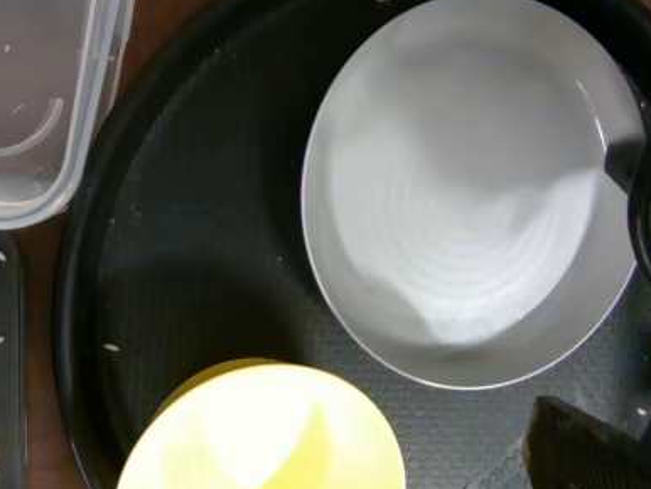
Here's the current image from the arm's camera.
Prompt: The shallow black tray at pixel x=186, y=282 or the pale plate at pixel x=462, y=203 — which is the hand nearer to?
1) the pale plate
2) the shallow black tray
Response: 2) the shallow black tray

